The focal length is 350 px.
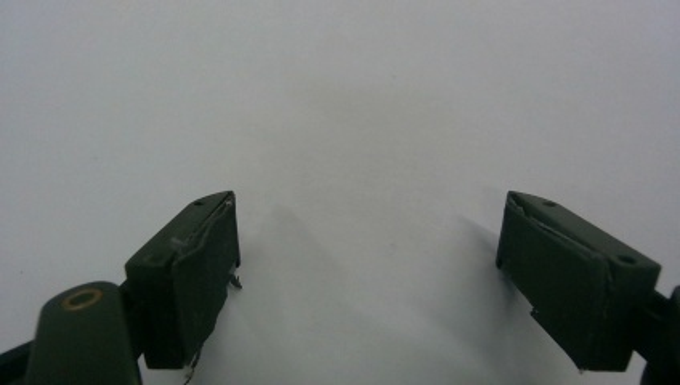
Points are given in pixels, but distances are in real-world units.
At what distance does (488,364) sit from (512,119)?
94 mm

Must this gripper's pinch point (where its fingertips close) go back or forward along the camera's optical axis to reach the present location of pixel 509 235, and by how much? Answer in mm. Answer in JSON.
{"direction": "back", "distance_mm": 26}

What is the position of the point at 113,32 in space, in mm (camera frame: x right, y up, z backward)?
(-104, 73, -159)

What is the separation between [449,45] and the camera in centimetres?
16.1

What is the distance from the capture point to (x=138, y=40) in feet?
0.514

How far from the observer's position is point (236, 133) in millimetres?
131

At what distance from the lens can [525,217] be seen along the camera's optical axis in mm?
80

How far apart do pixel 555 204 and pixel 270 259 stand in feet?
0.263

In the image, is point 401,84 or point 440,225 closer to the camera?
point 440,225

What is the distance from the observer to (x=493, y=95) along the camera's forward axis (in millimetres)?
147

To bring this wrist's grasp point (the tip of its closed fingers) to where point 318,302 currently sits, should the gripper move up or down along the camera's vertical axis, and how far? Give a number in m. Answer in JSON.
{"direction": "down", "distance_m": 0.026}

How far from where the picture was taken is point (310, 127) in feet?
0.432

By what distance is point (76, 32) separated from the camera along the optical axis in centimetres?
16.0

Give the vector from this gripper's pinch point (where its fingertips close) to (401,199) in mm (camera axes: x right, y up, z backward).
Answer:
(12, 4, -6)

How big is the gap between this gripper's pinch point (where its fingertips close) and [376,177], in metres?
0.016

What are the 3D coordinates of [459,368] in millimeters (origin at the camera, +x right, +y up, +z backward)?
(34, -49, -97)

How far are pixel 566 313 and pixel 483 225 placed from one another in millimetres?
52

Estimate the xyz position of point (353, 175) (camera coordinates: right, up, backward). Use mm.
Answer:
(5, 6, -122)

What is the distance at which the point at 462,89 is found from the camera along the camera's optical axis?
5.82 inches

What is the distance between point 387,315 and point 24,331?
9.8 cm

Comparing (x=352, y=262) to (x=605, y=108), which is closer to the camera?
(x=352, y=262)

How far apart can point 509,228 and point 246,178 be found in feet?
0.277

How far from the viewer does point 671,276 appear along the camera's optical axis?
0.111 meters

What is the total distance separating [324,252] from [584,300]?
0.068 meters

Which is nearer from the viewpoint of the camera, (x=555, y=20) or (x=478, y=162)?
(x=478, y=162)
